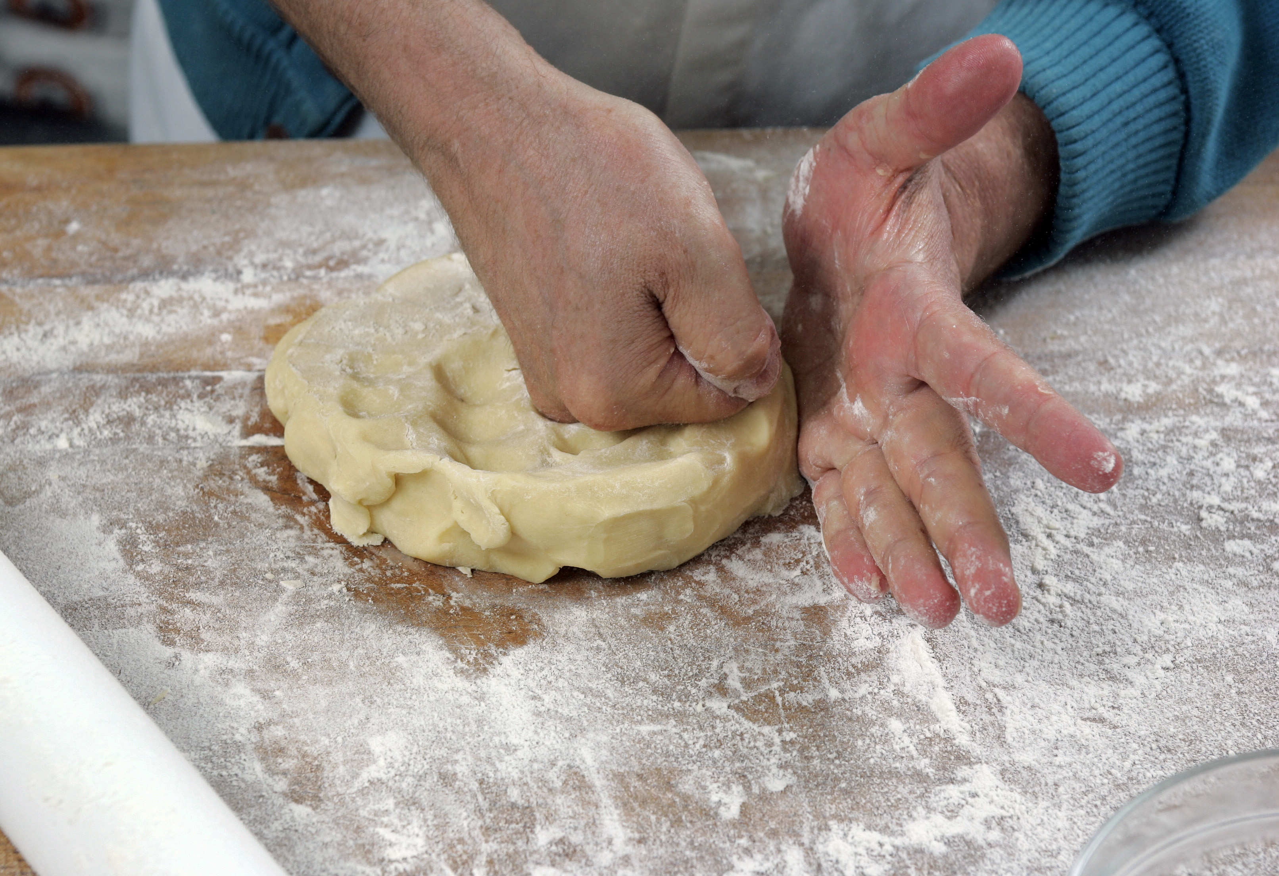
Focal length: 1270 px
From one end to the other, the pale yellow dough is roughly 180 mm.
